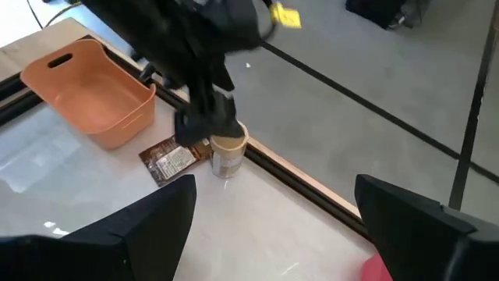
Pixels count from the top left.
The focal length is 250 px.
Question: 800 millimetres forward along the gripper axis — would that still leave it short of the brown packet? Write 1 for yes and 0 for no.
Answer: 0

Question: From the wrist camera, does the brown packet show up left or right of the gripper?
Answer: left

